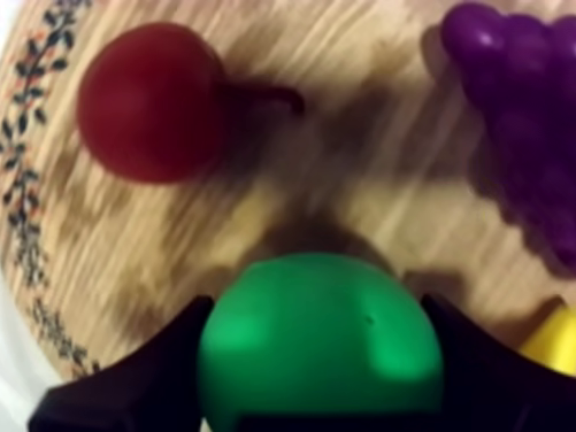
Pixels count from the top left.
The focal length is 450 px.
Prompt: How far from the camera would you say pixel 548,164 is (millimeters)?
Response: 100

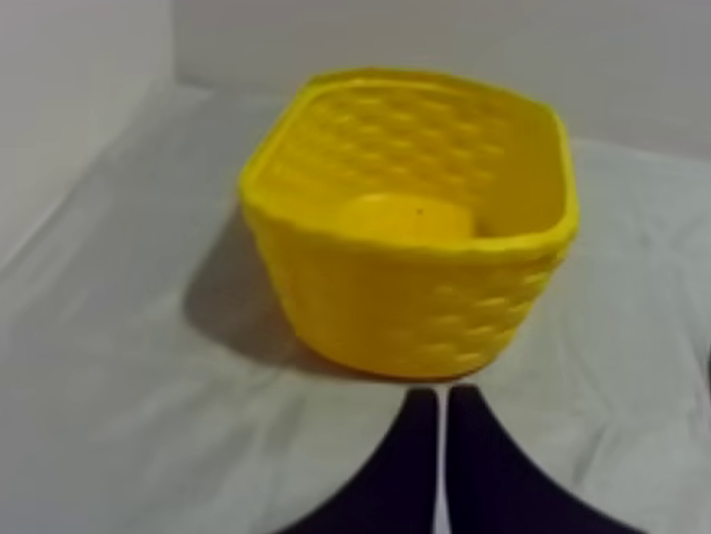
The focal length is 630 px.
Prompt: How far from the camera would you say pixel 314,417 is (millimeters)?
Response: 358

